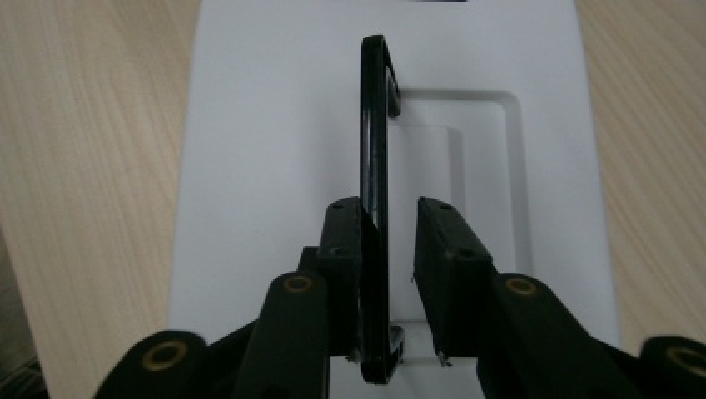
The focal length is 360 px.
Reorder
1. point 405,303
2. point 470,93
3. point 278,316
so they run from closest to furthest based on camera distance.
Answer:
1. point 278,316
2. point 405,303
3. point 470,93

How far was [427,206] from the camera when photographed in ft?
0.33

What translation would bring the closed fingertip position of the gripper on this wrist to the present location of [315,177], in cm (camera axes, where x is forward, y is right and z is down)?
(4.1, -2.4, -1.6)

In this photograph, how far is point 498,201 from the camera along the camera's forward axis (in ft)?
0.52

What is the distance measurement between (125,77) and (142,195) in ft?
0.21

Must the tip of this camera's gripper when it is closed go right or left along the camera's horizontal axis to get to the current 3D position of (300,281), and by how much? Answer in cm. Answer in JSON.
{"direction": "left", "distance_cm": 1.9}

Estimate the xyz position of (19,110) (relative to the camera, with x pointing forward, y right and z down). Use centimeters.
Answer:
(17.7, -16.4, -4.4)

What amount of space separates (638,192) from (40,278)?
28.9 cm

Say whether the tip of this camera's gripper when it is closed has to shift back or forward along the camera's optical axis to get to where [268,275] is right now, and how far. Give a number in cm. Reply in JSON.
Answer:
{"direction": "forward", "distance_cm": 3.4}

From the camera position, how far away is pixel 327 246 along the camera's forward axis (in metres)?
0.08

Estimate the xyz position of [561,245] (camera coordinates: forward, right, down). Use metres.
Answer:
(0.152, 0.088, 0.019)

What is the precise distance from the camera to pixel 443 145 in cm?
15.8

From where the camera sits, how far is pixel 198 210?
0.15 meters

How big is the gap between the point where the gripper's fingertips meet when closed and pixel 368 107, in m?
0.03

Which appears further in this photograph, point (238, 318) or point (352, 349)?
point (238, 318)

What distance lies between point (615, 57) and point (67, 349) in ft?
1.00

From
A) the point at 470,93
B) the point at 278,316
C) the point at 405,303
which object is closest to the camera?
the point at 278,316

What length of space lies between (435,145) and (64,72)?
0.616ft

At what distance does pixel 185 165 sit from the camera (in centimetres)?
15.2

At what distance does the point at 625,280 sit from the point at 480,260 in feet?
0.48

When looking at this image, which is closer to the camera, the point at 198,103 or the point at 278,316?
the point at 278,316

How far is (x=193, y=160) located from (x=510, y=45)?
15.0 cm

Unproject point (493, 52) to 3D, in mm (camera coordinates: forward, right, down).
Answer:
(165, 65, -67)

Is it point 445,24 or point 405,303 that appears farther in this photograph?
point 445,24

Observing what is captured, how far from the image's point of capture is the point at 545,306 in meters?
0.06

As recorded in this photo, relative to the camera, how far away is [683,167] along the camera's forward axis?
0.18m

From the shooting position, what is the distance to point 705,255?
0.17 m
